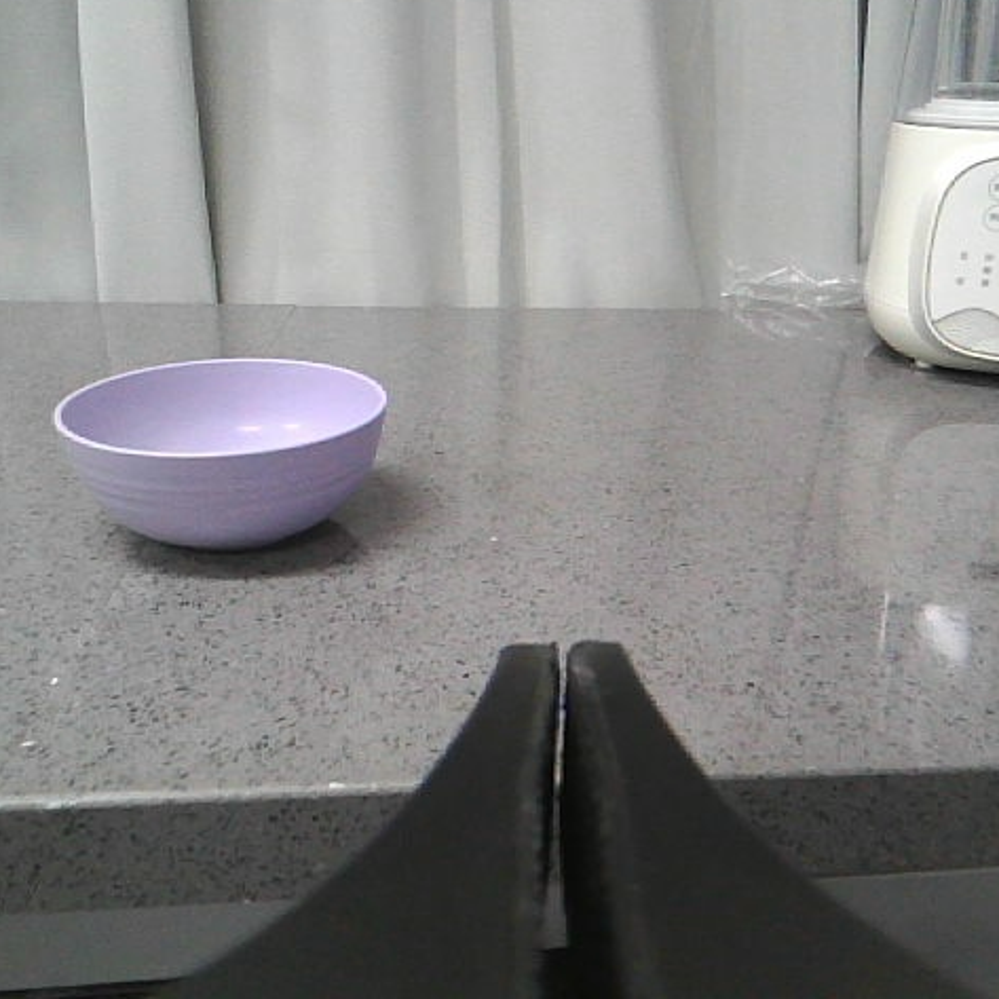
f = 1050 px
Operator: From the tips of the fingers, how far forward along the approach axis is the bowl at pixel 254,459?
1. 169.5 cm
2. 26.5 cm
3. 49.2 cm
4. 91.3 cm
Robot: 2.
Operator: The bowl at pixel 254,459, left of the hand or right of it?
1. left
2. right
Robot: 1.
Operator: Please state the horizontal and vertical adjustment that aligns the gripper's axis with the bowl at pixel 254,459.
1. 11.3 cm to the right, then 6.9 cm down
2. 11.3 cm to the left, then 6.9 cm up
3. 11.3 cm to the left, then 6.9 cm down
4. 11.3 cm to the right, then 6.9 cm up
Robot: 3.
